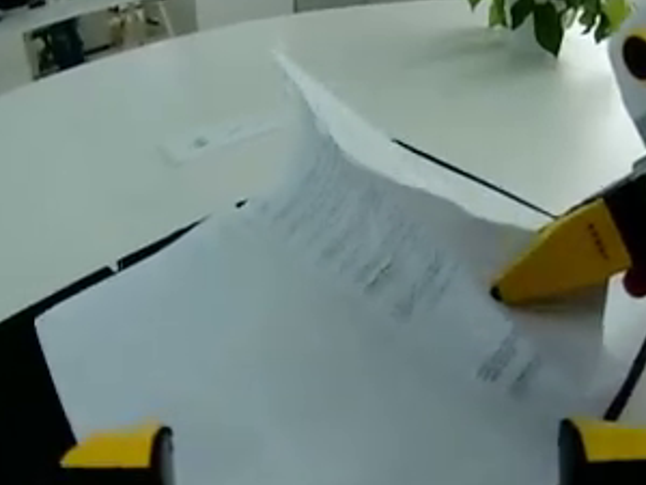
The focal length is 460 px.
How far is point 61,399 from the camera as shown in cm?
22.8

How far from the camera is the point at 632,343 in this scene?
9.08 inches

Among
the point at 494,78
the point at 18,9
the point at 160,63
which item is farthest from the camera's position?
the point at 18,9

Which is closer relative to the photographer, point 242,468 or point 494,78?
point 242,468

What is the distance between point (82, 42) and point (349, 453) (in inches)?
198.39

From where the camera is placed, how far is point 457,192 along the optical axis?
0.38 metres

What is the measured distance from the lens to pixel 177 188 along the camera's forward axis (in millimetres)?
407

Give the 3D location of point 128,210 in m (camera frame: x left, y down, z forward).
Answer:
(0.177, -0.028, 0.384)

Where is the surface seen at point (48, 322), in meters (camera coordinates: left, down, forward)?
(0.196, 0.058, 0.276)

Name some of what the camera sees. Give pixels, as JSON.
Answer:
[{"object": "lifted sheet", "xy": [362, 212]}]

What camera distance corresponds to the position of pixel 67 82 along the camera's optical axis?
28.95 inches

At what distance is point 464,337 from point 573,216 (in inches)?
5.10

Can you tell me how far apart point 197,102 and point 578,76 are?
0.65m

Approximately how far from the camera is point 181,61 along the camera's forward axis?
0.76m

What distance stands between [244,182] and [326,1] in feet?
11.16

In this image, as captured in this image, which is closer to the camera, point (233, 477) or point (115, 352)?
point (233, 477)

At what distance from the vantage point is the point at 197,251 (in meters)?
0.33

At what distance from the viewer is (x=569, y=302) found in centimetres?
15.8
